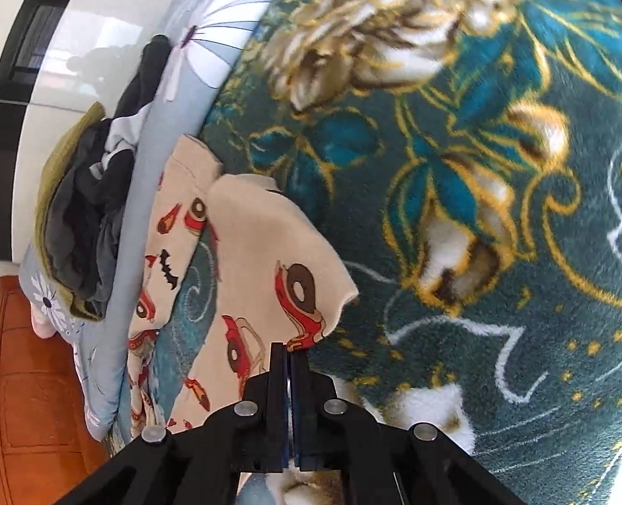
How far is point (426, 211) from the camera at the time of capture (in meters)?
0.124

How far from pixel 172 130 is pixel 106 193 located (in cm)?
18.3

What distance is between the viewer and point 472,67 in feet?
0.355

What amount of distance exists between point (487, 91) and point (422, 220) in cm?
7.4

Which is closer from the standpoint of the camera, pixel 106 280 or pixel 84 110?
pixel 106 280

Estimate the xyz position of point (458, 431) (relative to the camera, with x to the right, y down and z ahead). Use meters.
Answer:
(0.066, 0.074, 0.096)

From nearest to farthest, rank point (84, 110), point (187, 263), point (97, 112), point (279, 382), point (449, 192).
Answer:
point (279, 382) → point (449, 192) → point (187, 263) → point (97, 112) → point (84, 110)

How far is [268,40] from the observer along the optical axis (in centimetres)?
24.0

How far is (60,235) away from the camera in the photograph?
321 mm

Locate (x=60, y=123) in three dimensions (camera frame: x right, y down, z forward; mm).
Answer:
(-1297, -738, 1004)

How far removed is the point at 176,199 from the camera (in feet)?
1.003

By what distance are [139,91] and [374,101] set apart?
0.426 m

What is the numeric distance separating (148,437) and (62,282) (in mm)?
471

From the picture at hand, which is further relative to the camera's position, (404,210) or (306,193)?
(306,193)

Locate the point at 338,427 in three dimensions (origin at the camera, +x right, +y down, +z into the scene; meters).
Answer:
(0.009, 0.047, 0.069)

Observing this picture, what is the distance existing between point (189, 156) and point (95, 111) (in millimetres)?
261

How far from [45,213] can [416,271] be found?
1.691ft

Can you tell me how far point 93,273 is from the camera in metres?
0.387

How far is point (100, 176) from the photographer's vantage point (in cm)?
38.4

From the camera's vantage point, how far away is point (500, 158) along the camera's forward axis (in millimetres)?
101

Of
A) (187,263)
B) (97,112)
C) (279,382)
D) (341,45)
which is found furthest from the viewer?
(97,112)

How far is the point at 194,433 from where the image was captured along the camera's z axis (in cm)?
6.5

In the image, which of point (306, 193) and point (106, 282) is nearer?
point (306, 193)
